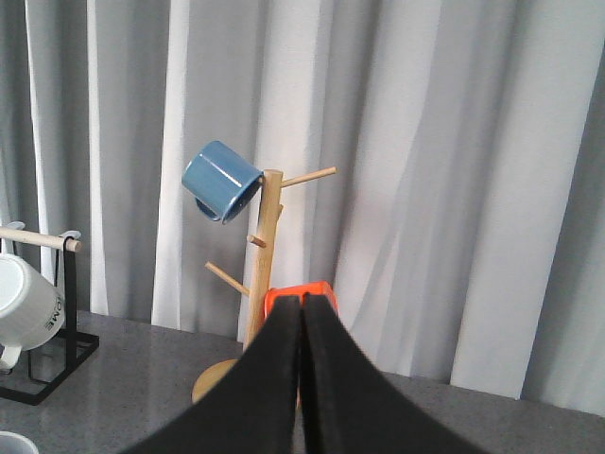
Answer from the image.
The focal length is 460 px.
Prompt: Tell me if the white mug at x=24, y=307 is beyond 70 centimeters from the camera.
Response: Nope.

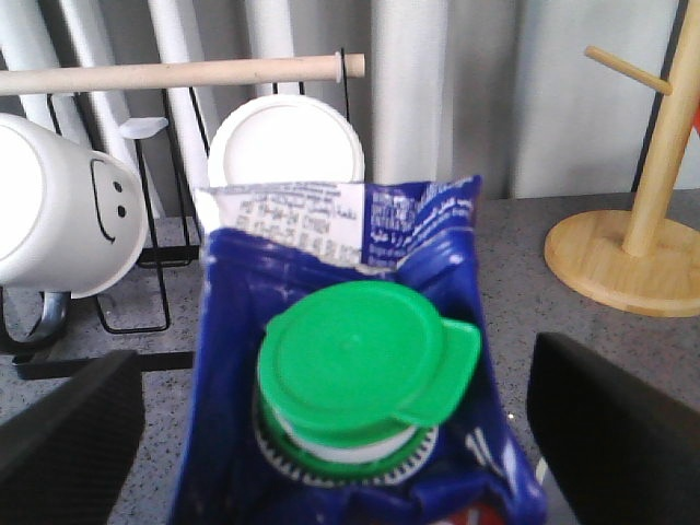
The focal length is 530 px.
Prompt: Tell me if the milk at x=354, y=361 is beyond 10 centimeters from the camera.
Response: Nope.

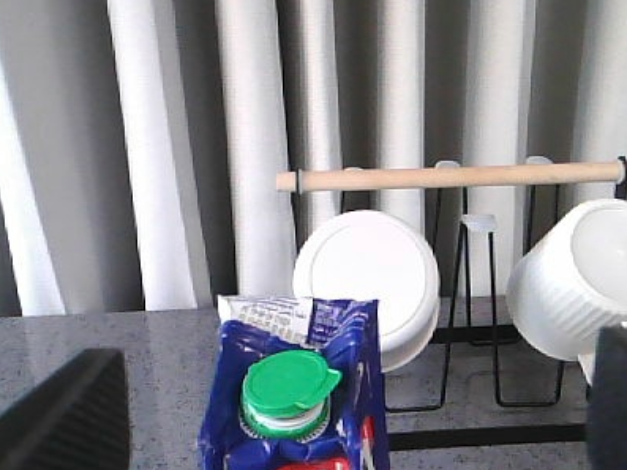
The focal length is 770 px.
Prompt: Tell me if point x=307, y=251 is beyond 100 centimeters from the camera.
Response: Nope.

